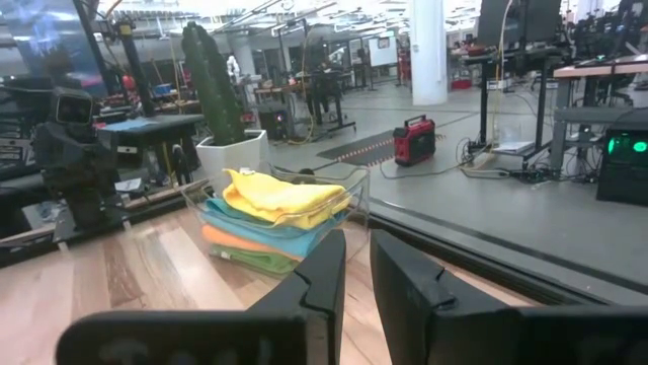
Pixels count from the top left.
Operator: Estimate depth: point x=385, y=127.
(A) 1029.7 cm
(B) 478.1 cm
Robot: B
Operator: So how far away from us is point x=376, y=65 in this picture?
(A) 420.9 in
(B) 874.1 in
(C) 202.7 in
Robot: C
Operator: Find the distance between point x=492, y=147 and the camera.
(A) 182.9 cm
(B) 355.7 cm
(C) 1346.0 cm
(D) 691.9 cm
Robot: B
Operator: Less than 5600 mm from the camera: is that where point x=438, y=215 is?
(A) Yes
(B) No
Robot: A
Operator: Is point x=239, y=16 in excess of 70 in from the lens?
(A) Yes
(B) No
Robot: A
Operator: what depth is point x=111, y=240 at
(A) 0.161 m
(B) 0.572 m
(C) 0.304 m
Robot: B
